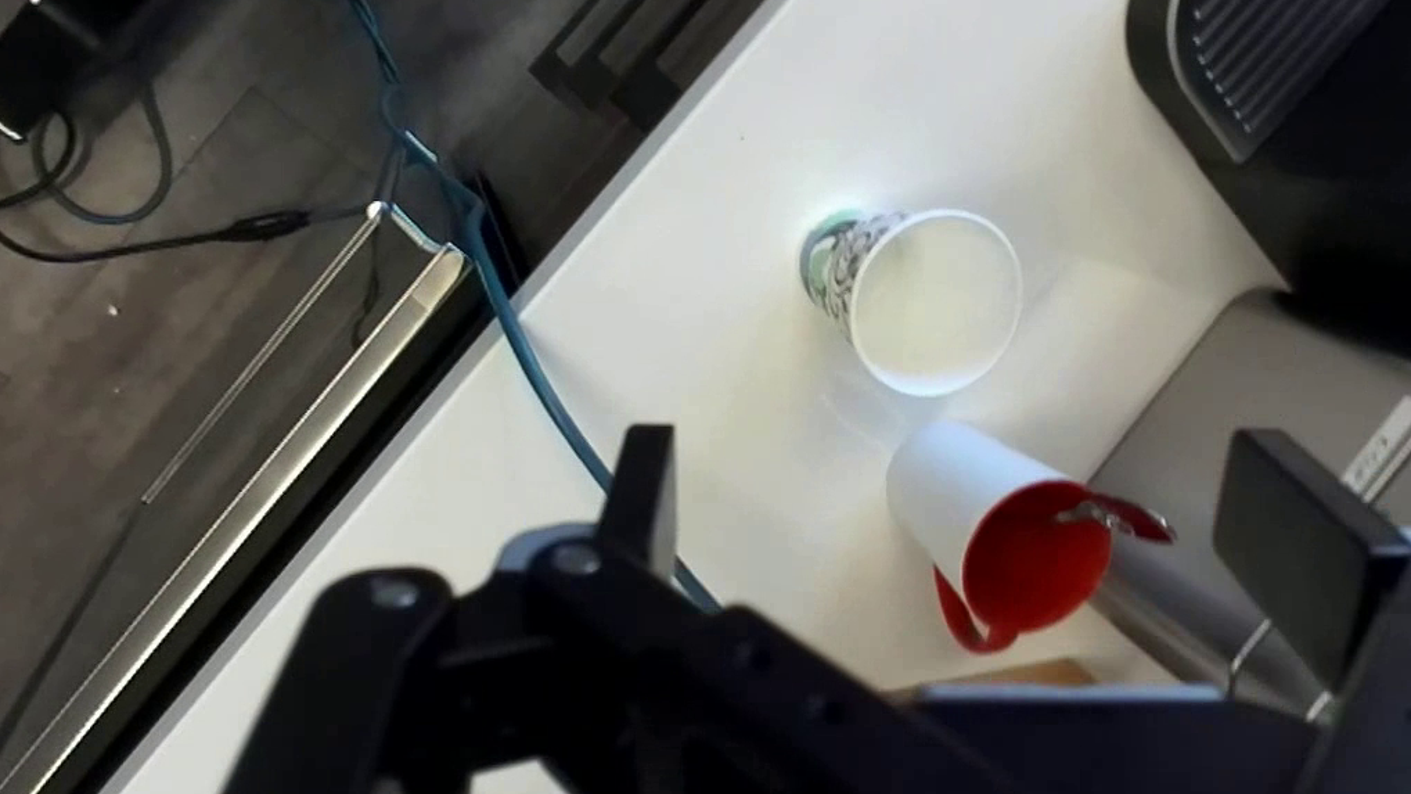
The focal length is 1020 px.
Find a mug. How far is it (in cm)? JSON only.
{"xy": [1008, 523], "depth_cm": 56.9}
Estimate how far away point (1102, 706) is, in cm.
9.5
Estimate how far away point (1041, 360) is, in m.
0.63
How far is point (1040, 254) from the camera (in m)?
0.60
